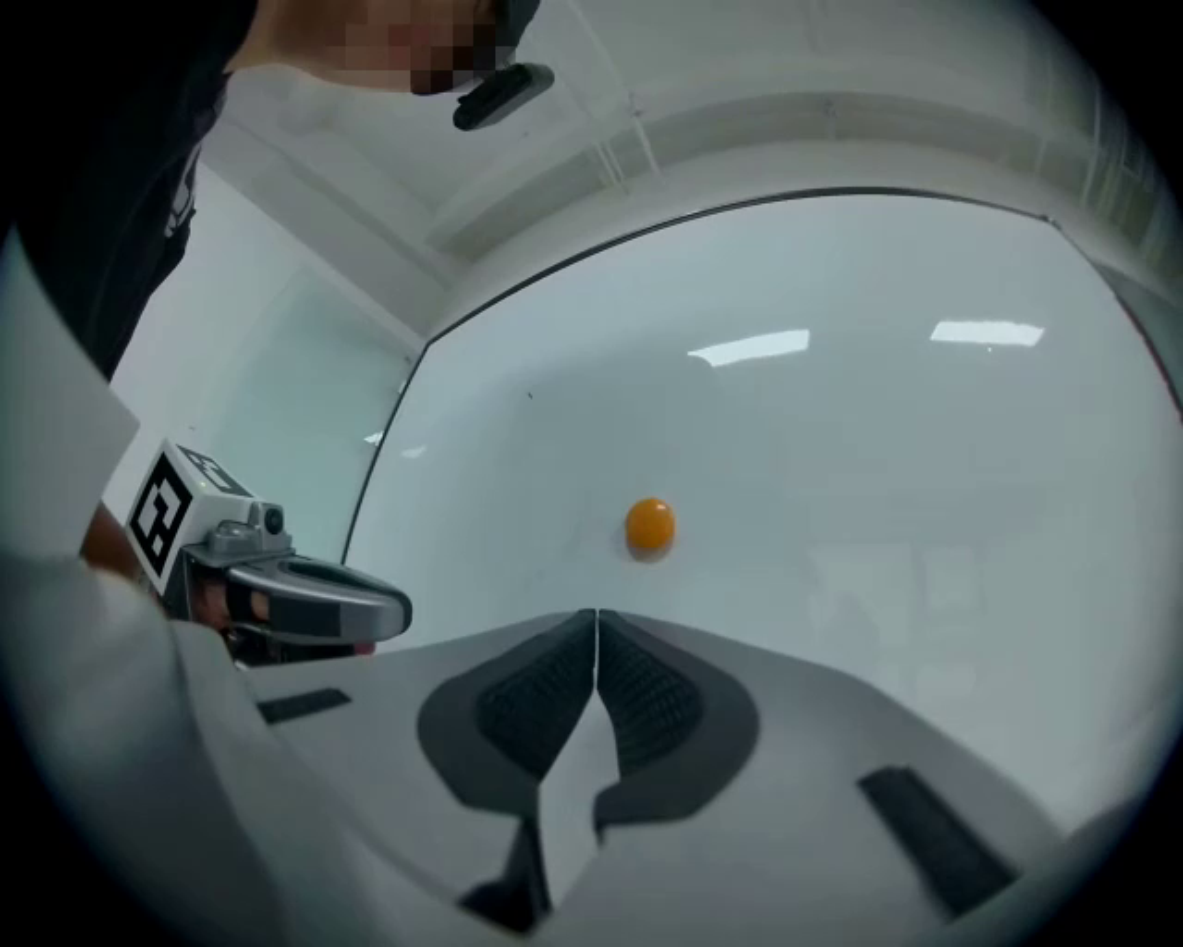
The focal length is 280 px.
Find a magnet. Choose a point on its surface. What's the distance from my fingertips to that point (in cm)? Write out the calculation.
Where the fingertips would meet: pixel (577, 603), depth ≈ 10.7 cm
Magnet: pixel (649, 526), depth ≈ 15.7 cm
Ahead = object depth - fingertip depth = 15.7 - 10.7 = 5.0 cm
Right of the fingertips ≈ 3.8 cm
Down from the fingertips ≈ -2.2 cm
Straight-line distance = sqrt(ahead^2 + right^2 + down^2) = sqrt(5.0^2 + 3.8^2 + (-2.2)^2) = 6.7 cm
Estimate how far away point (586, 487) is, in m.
0.204
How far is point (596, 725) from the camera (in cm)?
13.3
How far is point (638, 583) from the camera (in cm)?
16.1
